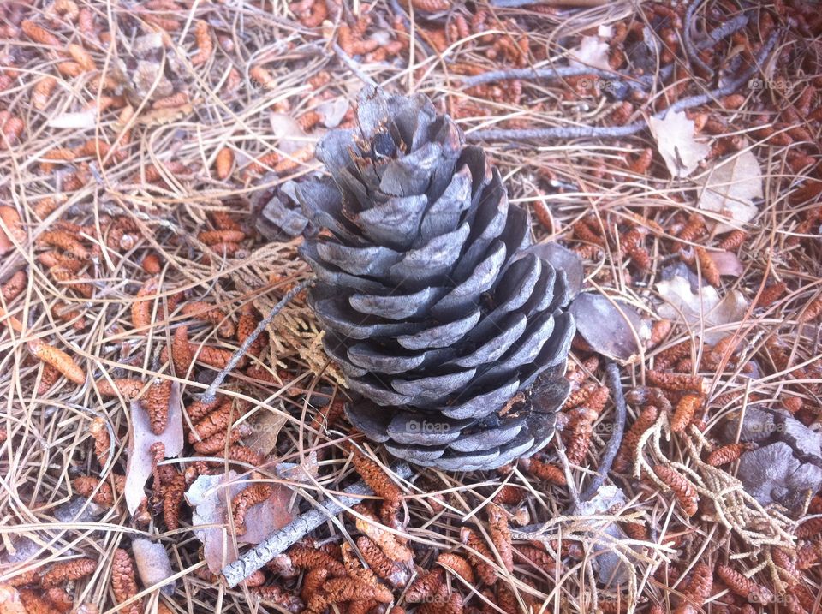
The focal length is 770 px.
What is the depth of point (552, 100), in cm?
32.7
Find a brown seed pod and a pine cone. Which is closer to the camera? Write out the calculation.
Brown seed pod: pixel (379, 485), depth ≈ 23.8 cm
Pine cone: pixel (433, 289), depth ≈ 21.3 cm
Depths: 21.3 < 23.8
Closer: pine cone
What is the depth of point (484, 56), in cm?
33.8
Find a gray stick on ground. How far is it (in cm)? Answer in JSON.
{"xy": [300, 528], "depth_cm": 23.4}
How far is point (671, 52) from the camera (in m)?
0.33
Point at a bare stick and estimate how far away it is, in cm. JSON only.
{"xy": [629, 128], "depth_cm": 31.4}
